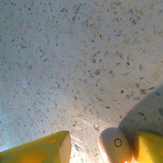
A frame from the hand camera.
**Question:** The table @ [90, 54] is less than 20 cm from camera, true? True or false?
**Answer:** true

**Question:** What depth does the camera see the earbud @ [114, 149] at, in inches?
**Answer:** about 3.5 in

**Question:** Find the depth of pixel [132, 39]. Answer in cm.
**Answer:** about 8.4 cm

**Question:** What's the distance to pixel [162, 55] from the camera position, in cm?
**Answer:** about 7.5 cm

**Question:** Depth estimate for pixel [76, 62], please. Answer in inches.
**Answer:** about 4.4 in

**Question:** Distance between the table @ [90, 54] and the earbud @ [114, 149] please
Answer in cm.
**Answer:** about 5.3 cm

